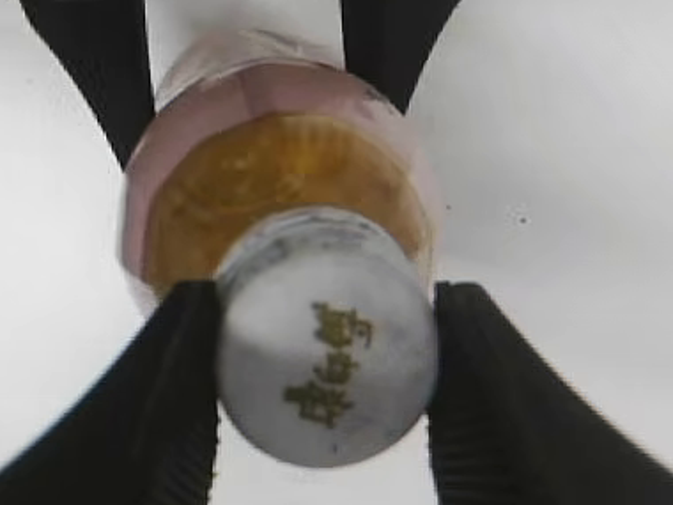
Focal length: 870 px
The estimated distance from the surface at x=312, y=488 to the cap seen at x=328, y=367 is 261 millimeters.
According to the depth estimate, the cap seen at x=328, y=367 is 107 millimeters from the camera.
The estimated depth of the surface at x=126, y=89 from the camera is 189 millimeters.
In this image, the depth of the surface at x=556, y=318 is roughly 354 millimeters.
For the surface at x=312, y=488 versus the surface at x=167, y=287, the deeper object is the surface at x=312, y=488.
